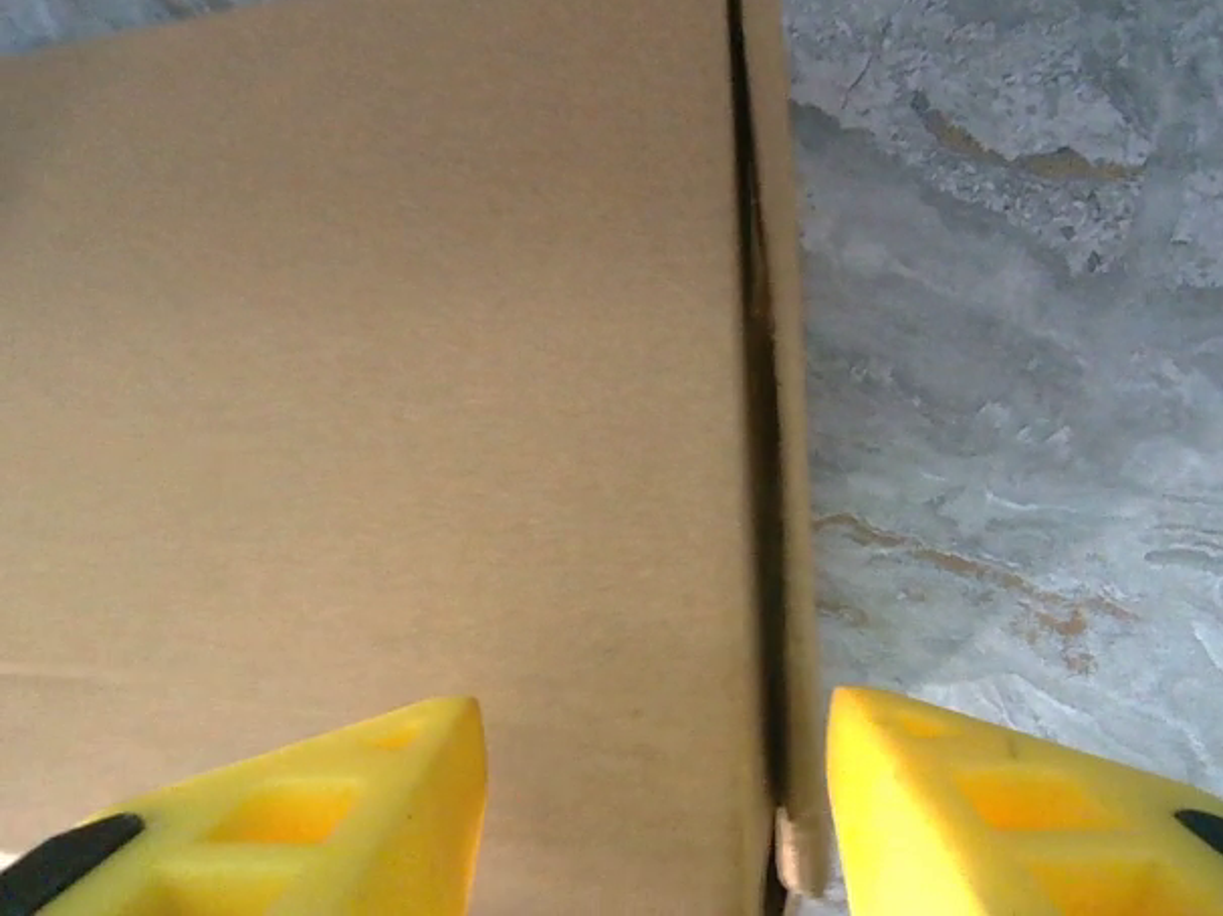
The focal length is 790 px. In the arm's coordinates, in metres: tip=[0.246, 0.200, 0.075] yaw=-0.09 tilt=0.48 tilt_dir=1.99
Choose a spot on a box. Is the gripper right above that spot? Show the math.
Box: pixel (400, 376)
Spot straight below the gripper: (727, 618)
Gap right in the image ≈ -0.067 m
Gap up in the image ≈ 0.046 m
Image right, in the arm's axes = (cos(yaw), sin(yaw)) = (cos(-0.09), sin(-0.09)) = (0.996, -0.090)
Image up, in the arm's axes = (-sin(yaw), cos(yaw)) = (0.090, 0.996)
Move = gap right × image right + gap up × image up = -0.067 × (0.996, -0.090) + 0.046 × (0.090, 0.996) = (-0.063, 0.052) m
Goal = tip + move = (0.246, 0.200) + (-0.063, 0.052) = (0.183, 0.252) m
Distance to move = √((-0.063)² + 0.052²) = 0.082 m
Lined up (within 0.02 m)? 0.082 ≥ 0.02, so no
